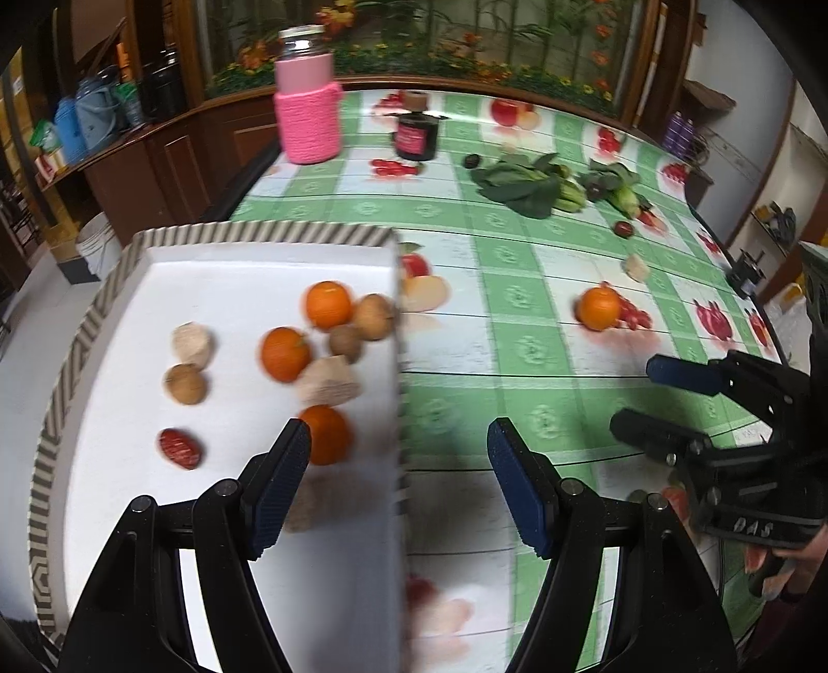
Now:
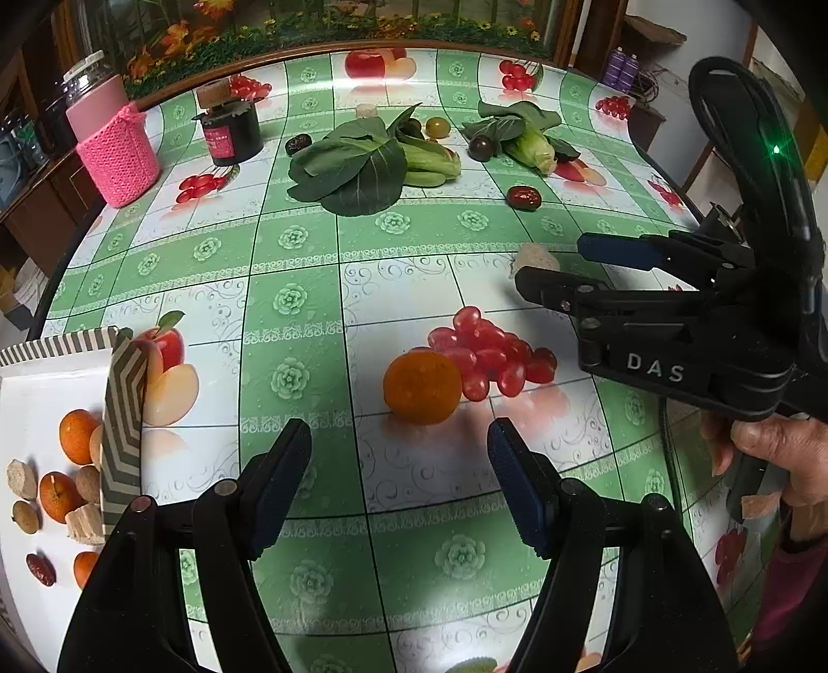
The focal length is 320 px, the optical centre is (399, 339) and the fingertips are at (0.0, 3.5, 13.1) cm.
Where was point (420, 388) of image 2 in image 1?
[605, 303]
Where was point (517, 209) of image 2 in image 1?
[619, 236]
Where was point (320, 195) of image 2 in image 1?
[504, 199]
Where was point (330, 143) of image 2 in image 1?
[509, 166]
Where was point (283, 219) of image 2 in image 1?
[481, 207]
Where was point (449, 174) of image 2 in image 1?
[582, 206]
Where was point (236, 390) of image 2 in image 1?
[483, 297]
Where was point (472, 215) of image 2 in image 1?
[596, 234]
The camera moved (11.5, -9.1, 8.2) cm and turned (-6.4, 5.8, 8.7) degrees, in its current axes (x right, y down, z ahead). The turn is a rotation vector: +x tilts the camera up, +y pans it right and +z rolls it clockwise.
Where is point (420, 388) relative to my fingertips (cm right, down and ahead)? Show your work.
Match in image 1: (605, 303)
Lens distortion: too large to triangulate
Estimated depth ≈ 12.5 cm
Right of the camera = (x − centre x) × depth ÷ focal length = (420 − 399) × 12.5 ÷ 320 = 0.8 cm
Down from the camera = (y − centre y) × depth ÷ focal length = (388 − 339) × 12.5 ÷ 320 = 1.9 cm
From the fingertips = (right, down, depth) − fingertips = (0.8, 1.9, 12.5) − (0.0, 3.5, 13.1) = (0.8, -1.6, -0.6) cm
Between the fingers? maybe
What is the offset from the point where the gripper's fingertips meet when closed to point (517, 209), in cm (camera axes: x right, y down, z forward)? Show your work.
Match in image 1: (619, 236)
Lens distortion: too large to triangulate
Estimated depth ≈ 22.7 cm
Right of the camera ≈ 9.4 cm
Down from the camera ≈ -10.3 cm
From the fingertips = (right, down, depth) − fingertips = (9.4, -10.3, 22.7) − (0.0, 3.5, 13.1) = (9.4, -13.8, 9.6) cm
Between the fingers? no
